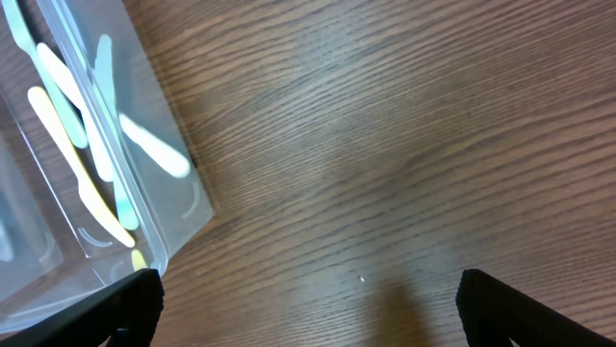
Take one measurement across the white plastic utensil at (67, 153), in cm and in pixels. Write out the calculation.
True size ≈ 16.6 cm
Opposite edges: (30, 90), (120, 241)
Size in the image = √((120 − 30)² + (241 − 90)²) = 176 px
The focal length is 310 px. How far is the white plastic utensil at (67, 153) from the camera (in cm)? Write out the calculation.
Depth = focal length × true size / size in the image = 310 × 16.6 / 176 = 29.2 cm
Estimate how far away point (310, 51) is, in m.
0.251
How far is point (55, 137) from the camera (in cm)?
29.7
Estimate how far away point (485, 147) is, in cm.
24.2
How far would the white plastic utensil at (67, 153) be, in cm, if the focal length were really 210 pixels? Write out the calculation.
Depth = focal length × true size / size in the image = 210 × 16.6 / 176 = 19.8 cm
